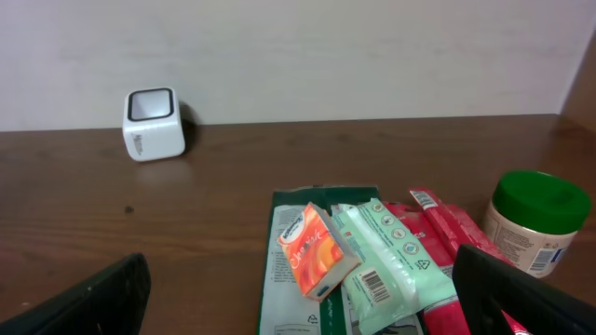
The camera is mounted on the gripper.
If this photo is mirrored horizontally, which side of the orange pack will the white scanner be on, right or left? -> Right.
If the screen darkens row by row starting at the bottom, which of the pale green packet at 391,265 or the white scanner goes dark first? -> The pale green packet.
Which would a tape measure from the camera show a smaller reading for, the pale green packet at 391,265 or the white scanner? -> The pale green packet.
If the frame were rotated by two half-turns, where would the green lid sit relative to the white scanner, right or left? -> Right.
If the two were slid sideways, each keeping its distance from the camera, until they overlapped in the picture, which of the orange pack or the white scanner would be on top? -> The orange pack.
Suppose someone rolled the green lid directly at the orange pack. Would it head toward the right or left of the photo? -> Left.
